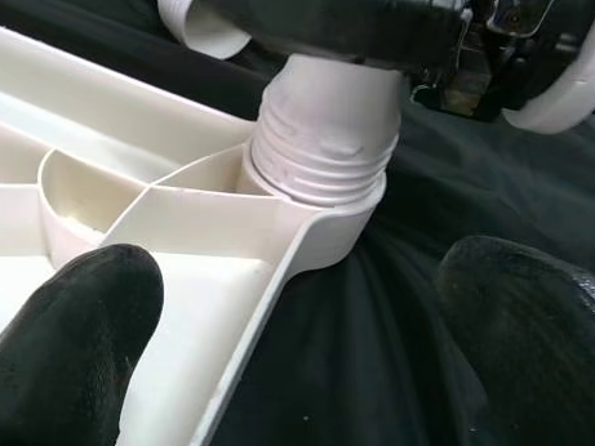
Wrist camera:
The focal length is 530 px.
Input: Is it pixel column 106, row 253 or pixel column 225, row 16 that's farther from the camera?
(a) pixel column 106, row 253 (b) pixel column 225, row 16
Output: b
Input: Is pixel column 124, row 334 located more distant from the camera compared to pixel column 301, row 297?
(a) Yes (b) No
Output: b
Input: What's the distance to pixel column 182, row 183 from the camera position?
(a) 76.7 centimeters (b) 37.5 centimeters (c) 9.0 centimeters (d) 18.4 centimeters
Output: d
